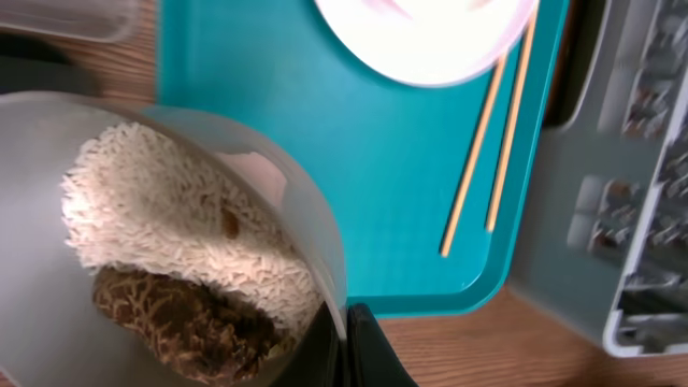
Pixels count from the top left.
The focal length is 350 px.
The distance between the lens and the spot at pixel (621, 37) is 258 millimetres.
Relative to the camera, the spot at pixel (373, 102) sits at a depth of 274 millimetres.
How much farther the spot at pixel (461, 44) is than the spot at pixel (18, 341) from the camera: 162 millimetres.
